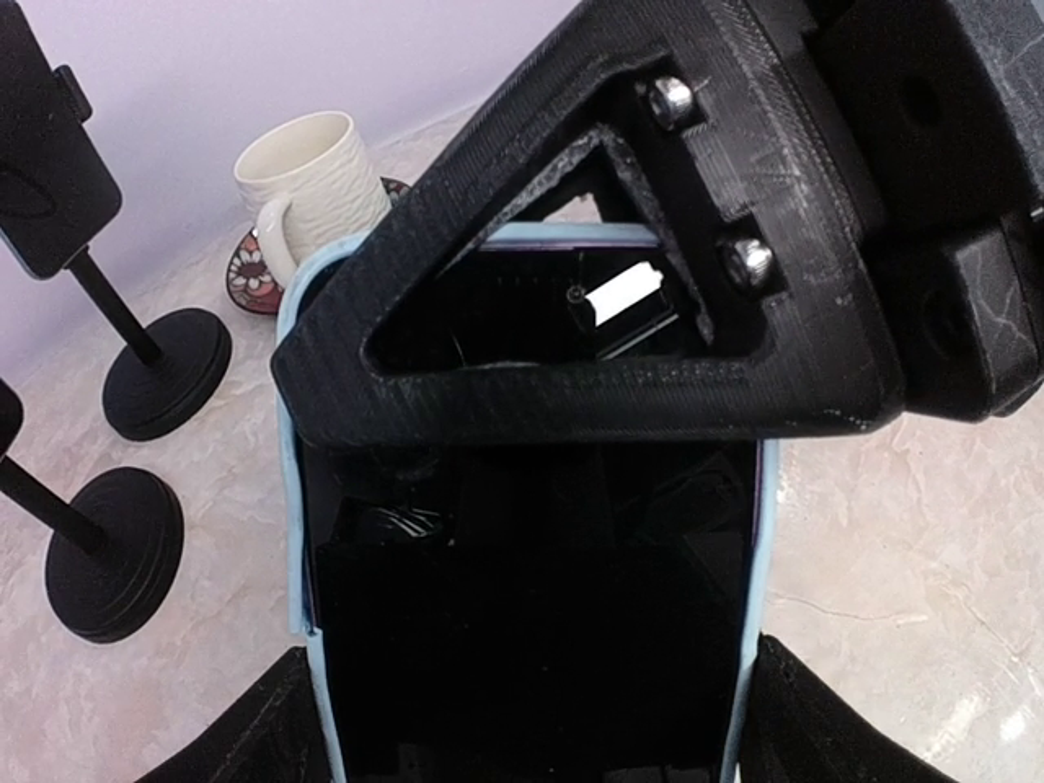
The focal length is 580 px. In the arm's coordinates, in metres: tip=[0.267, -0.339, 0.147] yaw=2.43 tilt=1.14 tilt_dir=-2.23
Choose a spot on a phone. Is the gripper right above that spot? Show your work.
Phone: pixel (522, 588)
Where the gripper would land: (530, 677)
Gap right in the image ≈ 0.001 m
Gap up in the image ≈ 0.011 m
Image right, in the arm's axes = (cos(yaw), sin(yaw)) = (cos(2.43), sin(2.43)) = (-0.757, 0.653)
Image up, in the arm's axes = (-sin(yaw), cos(yaw)) = (-0.653, -0.757)
Move = gap right · image right + gap up · image up = 0.001 · (-0.757, 0.653) + 0.011 · (-0.653, -0.757) = (-0.008, -0.008) m
Goal = tip + move = (0.267, -0.339) + (-0.008, -0.008) = (0.259, -0.347) m
Distance to move = √((-0.008)² + (-0.008)²) = 0.011 m
Lined up (within 0.02 m)? 0.011 < 0.02, so yes
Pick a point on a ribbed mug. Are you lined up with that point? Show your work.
Ribbed mug: pixel (312, 180)
Where the gripper would land: (530, 677)
Gap right in the image ≈ -0.138 m
Gap up in the image ≈ 0.296 m
Image right, in the arm's axes = (cos(yaw), sin(yaw)) = (cos(2.43), sin(2.43)) = (-0.757, 0.653)
Image up, in the arm's axes = (-sin(yaw), cos(yaw)) = (-0.653, -0.757)
Move = gap right · image right + gap up · image up = -0.138 · (-0.757, 0.653) + 0.296 · (-0.653, -0.757) = (-0.089, -0.314) m
Goal = tip + move = (0.267, -0.339) + (-0.089, -0.314) = (0.178, -0.653) m
Distance to move = √((-0.089)² + (-0.314)²) = 0.326 m
Lined up (within 0.02 m)? 0.326 ≥ 0.02, so no
